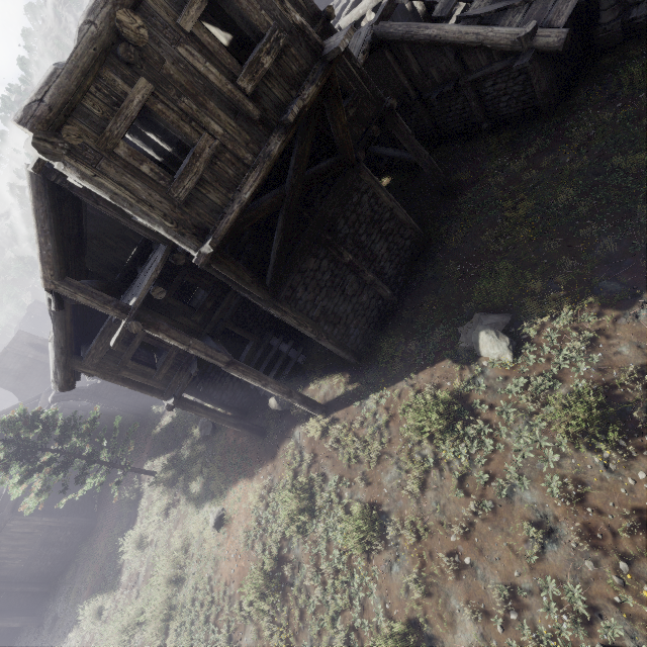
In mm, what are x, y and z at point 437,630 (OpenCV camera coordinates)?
(2314, 6243, 6582)

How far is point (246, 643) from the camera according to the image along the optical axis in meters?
9.65

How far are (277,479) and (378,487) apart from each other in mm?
4657

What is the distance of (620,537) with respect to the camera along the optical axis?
5336 mm

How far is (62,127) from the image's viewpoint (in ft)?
16.0

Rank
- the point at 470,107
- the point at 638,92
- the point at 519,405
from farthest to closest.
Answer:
the point at 470,107, the point at 638,92, the point at 519,405

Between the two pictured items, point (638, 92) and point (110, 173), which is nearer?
point (110, 173)

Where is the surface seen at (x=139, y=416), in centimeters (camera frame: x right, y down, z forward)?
(-1463, 734, 2566)

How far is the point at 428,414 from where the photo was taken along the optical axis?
8.45 metres

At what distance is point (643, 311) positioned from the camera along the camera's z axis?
261 inches

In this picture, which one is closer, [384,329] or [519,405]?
[519,405]

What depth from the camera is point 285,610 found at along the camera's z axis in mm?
9250

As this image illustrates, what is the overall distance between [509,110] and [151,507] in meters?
23.7

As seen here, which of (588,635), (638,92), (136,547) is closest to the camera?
(588,635)

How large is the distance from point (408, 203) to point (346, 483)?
1148cm

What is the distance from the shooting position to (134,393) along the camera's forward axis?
2509 cm

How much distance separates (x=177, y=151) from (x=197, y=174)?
4649mm

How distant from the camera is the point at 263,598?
9969mm

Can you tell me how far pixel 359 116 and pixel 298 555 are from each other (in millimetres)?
13429

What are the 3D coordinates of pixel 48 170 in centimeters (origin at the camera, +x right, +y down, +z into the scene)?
(-552, -307, 648)

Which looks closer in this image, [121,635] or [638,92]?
[638,92]

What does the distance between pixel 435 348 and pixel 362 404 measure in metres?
3.12

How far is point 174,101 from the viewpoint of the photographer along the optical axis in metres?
5.49
